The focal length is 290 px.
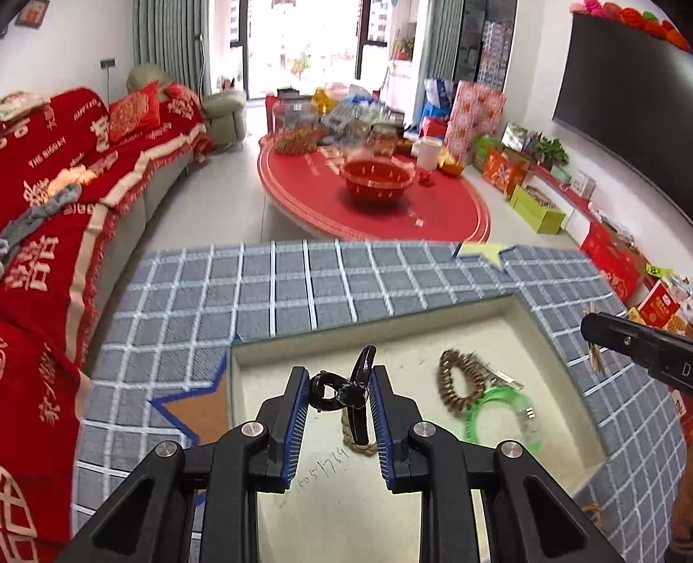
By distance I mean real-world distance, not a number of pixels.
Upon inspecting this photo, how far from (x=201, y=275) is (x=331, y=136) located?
951 millimetres

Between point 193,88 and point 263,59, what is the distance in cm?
171.9

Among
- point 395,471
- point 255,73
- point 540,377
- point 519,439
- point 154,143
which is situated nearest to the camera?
point 395,471

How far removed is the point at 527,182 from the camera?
181.2 centimetres

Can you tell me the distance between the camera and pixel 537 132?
183.5cm

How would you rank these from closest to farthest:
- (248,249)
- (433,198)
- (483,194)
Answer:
1. (248,249)
2. (433,198)
3. (483,194)

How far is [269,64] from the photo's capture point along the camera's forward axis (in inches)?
129.22

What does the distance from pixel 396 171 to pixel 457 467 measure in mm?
743

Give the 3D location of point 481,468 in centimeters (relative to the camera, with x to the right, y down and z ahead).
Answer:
(3.8, 5.1, 6.1)

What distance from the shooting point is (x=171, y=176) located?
1355 mm

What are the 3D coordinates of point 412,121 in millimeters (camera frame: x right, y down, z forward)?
(777, -1881, 2955)

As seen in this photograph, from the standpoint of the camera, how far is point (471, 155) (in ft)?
7.315

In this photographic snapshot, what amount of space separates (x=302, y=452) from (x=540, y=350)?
24.6cm

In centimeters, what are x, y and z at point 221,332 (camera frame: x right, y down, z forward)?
(-12.0, 4.7, 25.4)

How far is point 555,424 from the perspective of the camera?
198 millimetres

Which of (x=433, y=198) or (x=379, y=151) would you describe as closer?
(x=433, y=198)

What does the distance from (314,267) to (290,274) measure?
0.029 m

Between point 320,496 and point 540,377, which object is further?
point 540,377

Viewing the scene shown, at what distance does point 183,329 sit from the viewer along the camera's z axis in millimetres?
251

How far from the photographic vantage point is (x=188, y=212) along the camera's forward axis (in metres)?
1.415

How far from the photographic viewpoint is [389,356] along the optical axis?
246 millimetres

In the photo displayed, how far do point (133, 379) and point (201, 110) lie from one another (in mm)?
2118

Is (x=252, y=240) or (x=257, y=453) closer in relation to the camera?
(x=257, y=453)
